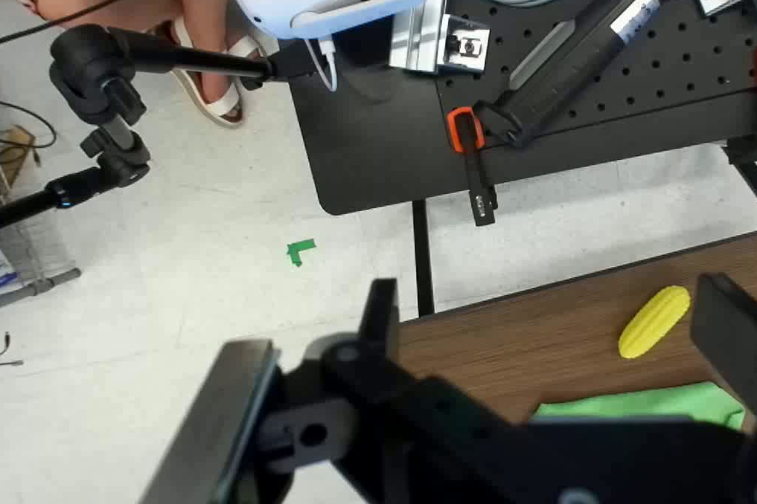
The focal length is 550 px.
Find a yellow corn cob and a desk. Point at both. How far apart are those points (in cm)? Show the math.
Yellow corn cob: at (655, 322), depth ≈ 58.7 cm
Desk: at (545, 366), depth ≈ 61.7 cm
Offset across the image ≈ 12.6 cm
Depth offset = 61.7 − 58.7 = 3.0 cm
Total distance = √(offset across the image² + depth offset²) = √(12.6² + 3.0²) = 13.0 cm
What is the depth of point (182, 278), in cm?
144.9
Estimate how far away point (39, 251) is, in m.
1.449
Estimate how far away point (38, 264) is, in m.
1.443
